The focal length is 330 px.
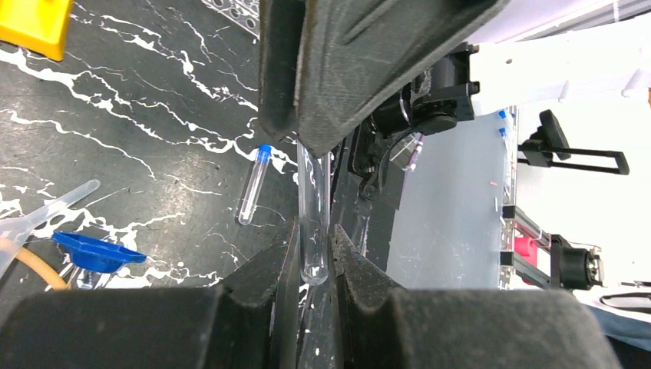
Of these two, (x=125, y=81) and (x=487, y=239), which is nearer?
(x=125, y=81)

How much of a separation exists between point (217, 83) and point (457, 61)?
256 millimetres

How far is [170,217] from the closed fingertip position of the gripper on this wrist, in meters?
0.183

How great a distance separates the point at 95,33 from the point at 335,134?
25.7 cm

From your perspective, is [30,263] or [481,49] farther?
[481,49]

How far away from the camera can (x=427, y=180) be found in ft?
1.836

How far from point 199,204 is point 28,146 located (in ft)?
0.417

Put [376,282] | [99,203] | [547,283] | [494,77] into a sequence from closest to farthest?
1. [376,282]
2. [99,203]
3. [494,77]
4. [547,283]

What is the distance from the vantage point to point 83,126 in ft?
0.815

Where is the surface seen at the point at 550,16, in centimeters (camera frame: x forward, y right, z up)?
(58.7, 41.5, 30.7)

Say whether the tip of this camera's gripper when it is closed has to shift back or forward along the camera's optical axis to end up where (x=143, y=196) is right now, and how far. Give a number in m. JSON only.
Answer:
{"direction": "forward", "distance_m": 0.122}

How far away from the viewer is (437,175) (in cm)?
58.2

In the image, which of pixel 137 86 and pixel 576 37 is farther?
pixel 576 37

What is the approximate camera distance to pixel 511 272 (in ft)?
2.417

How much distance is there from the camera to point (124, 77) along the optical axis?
27.0 cm

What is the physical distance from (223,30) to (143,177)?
0.559ft

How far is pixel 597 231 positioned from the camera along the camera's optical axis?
67.19 inches

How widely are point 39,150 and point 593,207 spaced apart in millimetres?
2239

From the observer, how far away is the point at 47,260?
0.740 ft

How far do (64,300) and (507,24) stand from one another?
30.23 inches

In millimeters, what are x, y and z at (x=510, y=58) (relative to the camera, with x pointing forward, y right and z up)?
(333, 193, 130)

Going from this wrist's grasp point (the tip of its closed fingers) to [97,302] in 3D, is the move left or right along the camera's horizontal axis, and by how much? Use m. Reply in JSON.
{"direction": "left", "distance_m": 0.020}

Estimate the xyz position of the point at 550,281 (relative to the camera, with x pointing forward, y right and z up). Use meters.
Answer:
(0.865, 0.608, -0.247)

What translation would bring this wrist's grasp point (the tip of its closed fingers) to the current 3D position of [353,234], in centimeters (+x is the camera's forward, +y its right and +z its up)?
(27.9, 4.6, -4.2)

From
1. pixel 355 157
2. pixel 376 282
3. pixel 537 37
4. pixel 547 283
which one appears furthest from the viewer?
pixel 547 283

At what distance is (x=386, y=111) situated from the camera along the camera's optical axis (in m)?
0.431

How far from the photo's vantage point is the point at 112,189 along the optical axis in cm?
25.7
